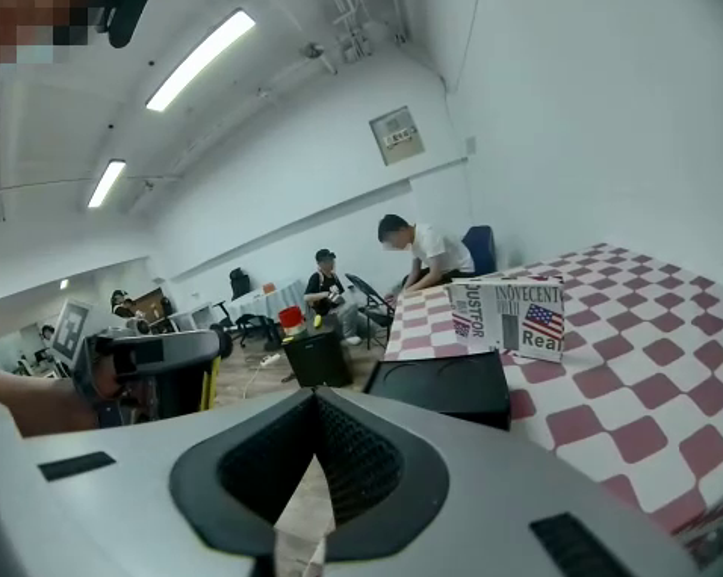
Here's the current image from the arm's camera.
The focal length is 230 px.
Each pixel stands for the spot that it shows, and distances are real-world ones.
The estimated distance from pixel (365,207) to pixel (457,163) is 1.17 m.
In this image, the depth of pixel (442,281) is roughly 1.72 m.
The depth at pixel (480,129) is 1.74 m.
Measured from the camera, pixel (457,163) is 2.30 m away.
